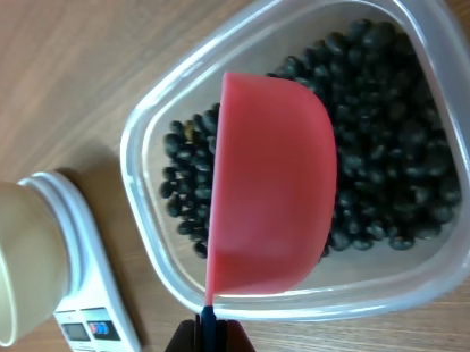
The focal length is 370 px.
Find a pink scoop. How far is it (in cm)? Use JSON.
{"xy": [275, 177], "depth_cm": 9.6}
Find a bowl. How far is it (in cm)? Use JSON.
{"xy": [252, 43], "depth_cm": 14.5}
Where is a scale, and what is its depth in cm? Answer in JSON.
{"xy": [91, 313], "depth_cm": 39.5}
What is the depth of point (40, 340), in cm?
60.4
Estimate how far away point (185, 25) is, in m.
0.247
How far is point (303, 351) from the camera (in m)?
0.243
